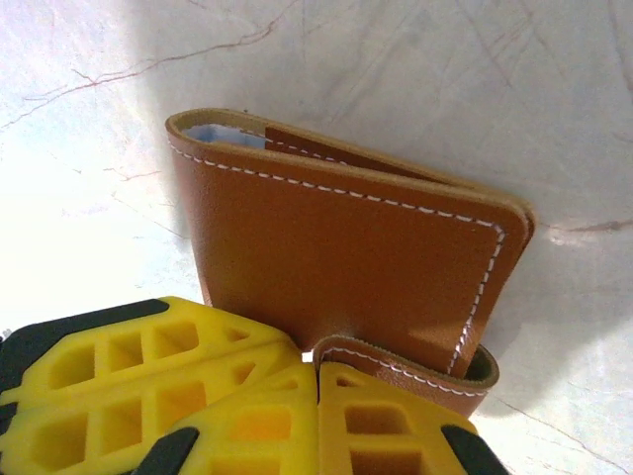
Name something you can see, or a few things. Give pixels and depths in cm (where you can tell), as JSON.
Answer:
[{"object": "card holder", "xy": [336, 257], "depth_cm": 8.0}, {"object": "pale blue strip", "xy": [220, 135]}]

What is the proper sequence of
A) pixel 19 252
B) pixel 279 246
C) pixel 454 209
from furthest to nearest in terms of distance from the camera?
pixel 19 252 → pixel 279 246 → pixel 454 209

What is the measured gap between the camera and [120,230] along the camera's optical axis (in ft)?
0.469

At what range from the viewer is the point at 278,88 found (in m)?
0.082

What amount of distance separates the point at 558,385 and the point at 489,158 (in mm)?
61

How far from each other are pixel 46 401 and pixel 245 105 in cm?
7.9

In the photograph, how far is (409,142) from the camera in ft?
0.250

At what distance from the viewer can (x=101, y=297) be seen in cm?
18.5

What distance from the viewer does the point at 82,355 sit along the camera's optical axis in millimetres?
95

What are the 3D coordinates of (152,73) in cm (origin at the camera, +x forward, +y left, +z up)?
(9.5, 3.9, 4.1)

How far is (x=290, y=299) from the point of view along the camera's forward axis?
9.4 cm

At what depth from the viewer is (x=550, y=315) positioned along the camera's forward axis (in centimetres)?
8.4

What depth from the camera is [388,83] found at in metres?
0.072

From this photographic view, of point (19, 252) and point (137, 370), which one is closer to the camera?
point (137, 370)

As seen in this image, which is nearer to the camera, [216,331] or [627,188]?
[627,188]

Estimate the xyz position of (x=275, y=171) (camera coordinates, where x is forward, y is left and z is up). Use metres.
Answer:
(0.074, 0.007, 0.013)

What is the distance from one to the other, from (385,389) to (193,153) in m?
0.061
